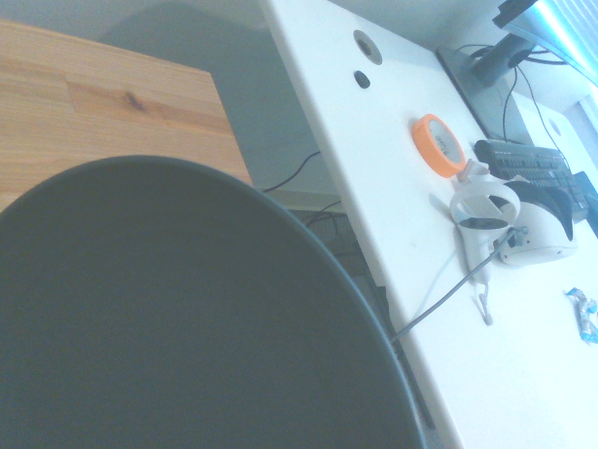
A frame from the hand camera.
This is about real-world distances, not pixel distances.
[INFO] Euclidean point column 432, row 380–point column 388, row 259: 14.3 cm
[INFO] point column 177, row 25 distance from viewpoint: 98.5 cm
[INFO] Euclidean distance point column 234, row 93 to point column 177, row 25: 24.5 cm
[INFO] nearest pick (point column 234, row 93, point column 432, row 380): point column 432, row 380
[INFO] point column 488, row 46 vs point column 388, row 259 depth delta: 70.2 cm
